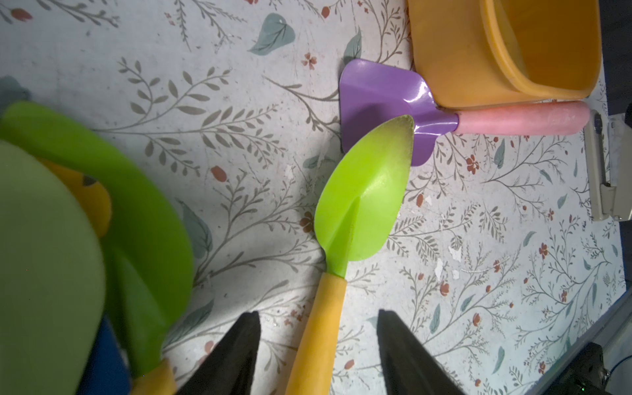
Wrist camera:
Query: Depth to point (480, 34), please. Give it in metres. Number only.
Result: 0.130
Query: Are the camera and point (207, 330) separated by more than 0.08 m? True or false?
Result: true
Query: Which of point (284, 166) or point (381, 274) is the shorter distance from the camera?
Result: point (284, 166)
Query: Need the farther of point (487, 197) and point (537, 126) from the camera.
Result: point (487, 197)
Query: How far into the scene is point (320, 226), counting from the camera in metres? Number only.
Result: 0.140
